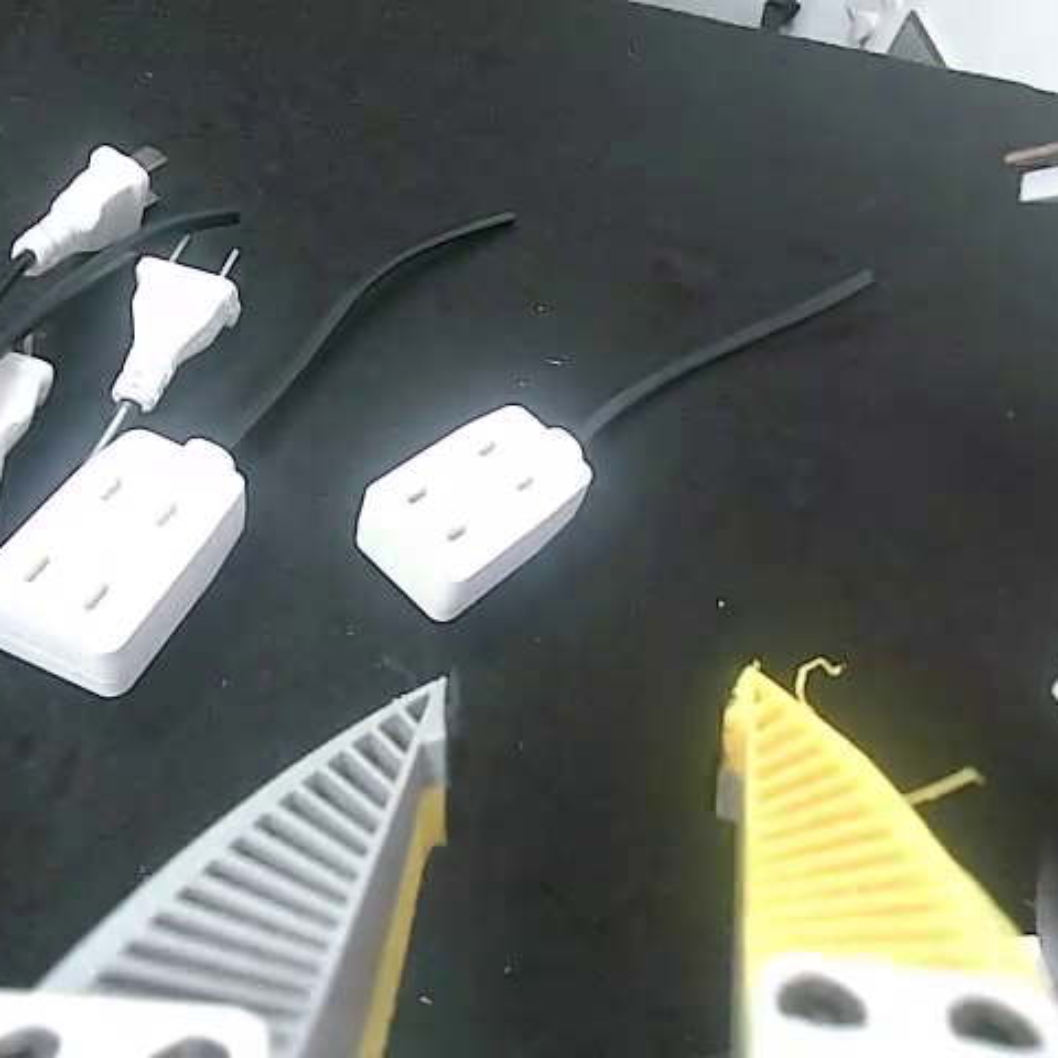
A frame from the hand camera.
How wide do my fingers need to spread to hold the socket block in centimetres? Reply in plain English. -> The breadth of the socket block is about 3.3 cm.
how long is the thing, the socket block
(in centimetres) Reply in plain English. -> Physically, the socket block is about 5.5 cm in length.
What's the camera's distance to the socket block in centimetres? Reply in plain English. -> The socket block lies at roughly 18.6 cm from the camera.
